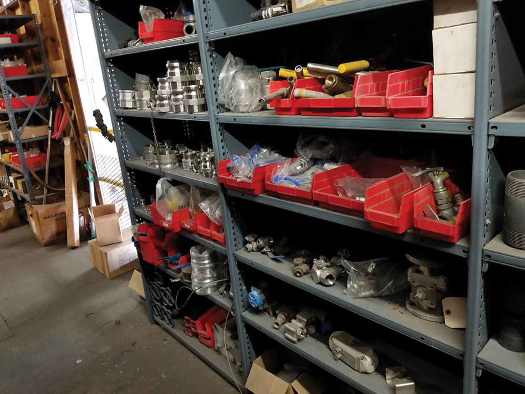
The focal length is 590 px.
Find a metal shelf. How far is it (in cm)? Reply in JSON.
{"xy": [352, 123], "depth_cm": 179.1}
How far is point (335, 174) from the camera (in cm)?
201.7
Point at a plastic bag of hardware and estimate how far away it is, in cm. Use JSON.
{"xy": [375, 277], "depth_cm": 203.4}
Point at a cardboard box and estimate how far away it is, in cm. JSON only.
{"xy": [52, 218], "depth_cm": 479.5}
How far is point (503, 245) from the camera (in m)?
1.607
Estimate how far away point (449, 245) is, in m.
1.659
